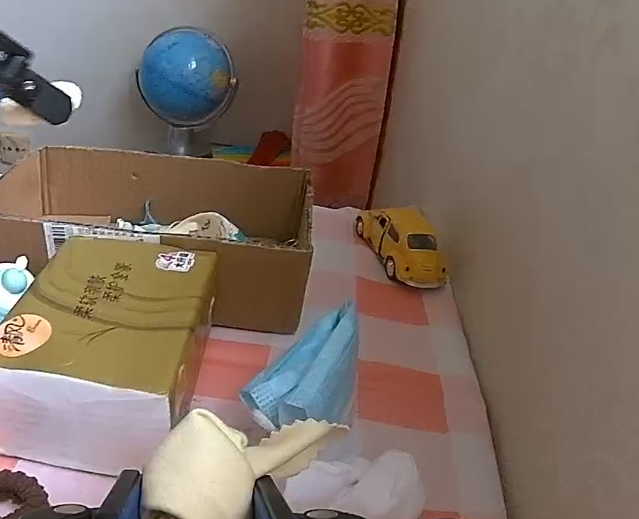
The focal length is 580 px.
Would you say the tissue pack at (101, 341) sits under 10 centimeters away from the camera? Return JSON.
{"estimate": false}
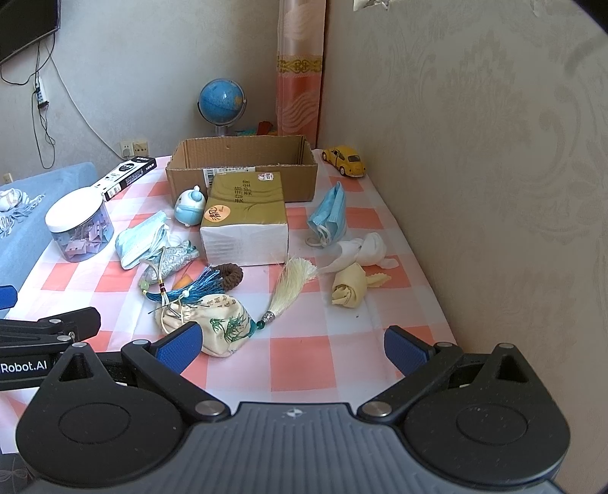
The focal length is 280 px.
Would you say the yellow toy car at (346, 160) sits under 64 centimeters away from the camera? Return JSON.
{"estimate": true}
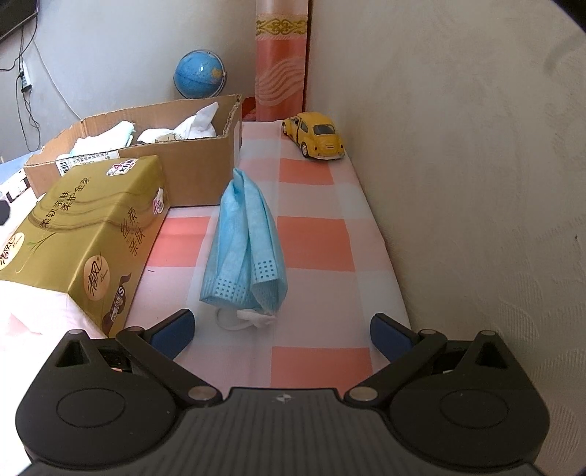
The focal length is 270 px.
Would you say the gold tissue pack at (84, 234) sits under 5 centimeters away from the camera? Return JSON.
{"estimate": false}
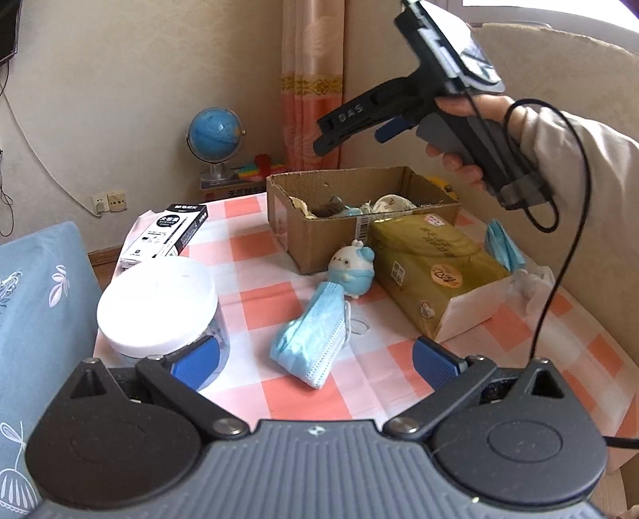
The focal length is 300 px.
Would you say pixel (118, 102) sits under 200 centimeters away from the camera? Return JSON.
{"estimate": true}
